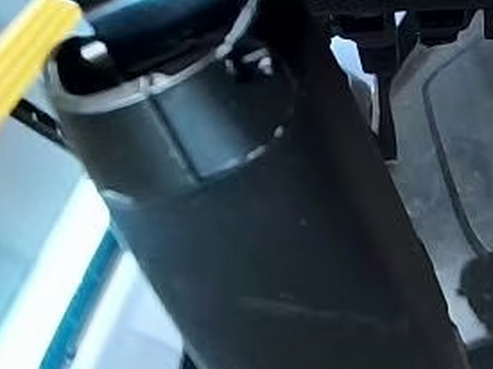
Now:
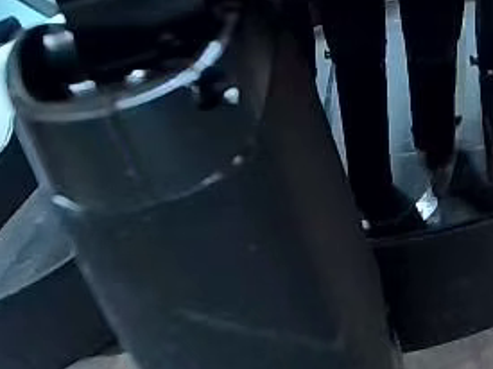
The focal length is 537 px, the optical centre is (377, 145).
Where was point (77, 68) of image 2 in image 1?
on the gripper
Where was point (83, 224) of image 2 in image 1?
on the gripper
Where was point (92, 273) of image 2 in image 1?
on the gripper
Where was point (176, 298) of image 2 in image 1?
on the gripper
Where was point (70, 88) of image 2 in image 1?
on the gripper
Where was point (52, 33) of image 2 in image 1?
on the gripper
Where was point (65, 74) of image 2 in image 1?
on the gripper
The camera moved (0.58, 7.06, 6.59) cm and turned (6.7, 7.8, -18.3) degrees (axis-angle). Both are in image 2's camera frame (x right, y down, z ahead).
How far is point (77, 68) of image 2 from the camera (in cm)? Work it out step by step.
Match in image 1: it moves with the camera, so can't triangulate
Estimated depth ~ 6.0 cm
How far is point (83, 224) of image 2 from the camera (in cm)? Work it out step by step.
Match in image 1: it moves with the camera, so can't triangulate
Estimated depth ~ 6.2 cm
